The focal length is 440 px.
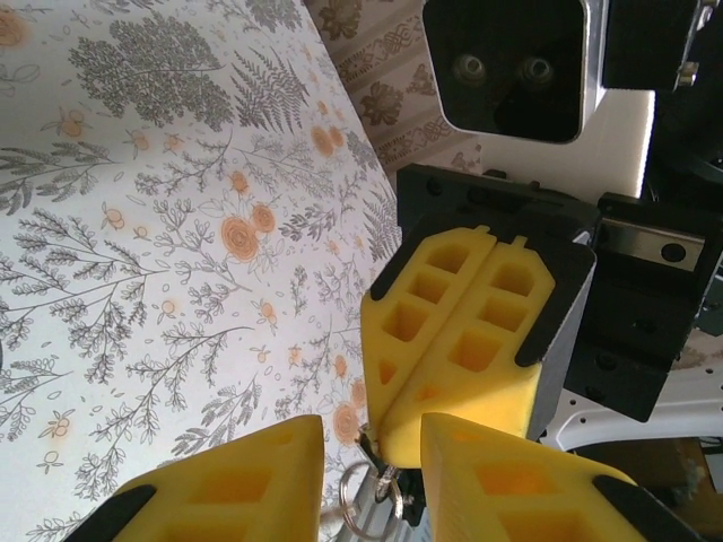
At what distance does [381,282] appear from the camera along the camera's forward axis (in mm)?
123

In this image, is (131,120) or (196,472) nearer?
(196,472)

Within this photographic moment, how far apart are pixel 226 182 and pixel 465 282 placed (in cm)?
31.6

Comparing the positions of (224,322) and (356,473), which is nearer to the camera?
(224,322)

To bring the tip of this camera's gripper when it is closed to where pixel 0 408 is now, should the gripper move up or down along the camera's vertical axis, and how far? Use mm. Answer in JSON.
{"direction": "down", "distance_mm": 32}

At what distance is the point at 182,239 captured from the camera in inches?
12.88

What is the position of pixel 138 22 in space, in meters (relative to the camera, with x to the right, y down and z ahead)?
(-0.183, -0.201, 0.351)

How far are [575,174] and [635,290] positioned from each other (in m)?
0.041

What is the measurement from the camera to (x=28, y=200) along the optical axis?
0.247m

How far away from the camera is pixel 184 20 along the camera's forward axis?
397mm

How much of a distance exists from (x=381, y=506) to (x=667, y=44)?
0.444m

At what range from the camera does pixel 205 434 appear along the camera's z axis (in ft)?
0.973

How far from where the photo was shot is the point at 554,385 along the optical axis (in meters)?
0.116

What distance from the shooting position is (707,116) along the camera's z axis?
15.5 centimetres

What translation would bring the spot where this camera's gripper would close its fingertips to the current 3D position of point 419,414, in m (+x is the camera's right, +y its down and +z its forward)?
(0.010, -0.002, 0.004)

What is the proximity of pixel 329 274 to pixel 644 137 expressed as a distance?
14.59 inches

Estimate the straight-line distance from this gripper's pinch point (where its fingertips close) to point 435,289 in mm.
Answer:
43

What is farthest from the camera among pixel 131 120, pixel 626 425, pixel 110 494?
pixel 626 425

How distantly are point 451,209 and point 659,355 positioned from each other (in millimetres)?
79

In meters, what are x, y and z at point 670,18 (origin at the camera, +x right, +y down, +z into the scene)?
(0.064, -0.053, 0.091)

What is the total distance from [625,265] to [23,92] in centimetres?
33.0

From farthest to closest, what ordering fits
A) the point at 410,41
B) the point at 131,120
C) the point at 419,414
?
the point at 410,41
the point at 131,120
the point at 419,414

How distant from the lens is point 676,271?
12.7cm

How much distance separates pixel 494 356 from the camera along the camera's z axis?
105 mm

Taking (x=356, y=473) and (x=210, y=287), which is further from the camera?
(x=356, y=473)

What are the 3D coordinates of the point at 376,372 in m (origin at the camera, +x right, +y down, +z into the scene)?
(0.003, 0.024, 0.107)

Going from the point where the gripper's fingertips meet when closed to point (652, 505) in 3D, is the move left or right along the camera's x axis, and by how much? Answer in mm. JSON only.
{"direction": "right", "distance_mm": 36}
